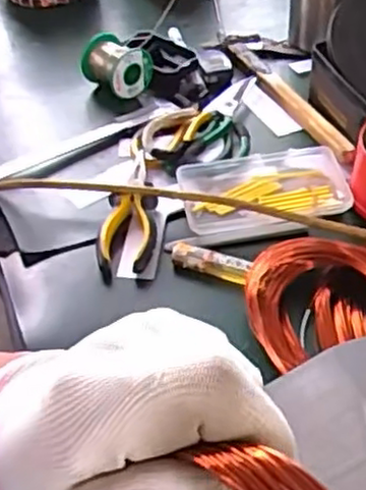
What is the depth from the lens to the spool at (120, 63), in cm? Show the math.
Edge pixels: (85, 46), (149, 86)
True size across the view ≈ 8.7 cm
Apparent size = √((149 − 85)² + (86 − 46)²) = 75 px
Focal length ≈ 710 px
Distance = focal length × true size / apparent size = 710 × 8.7 / 75 = 82.4 cm
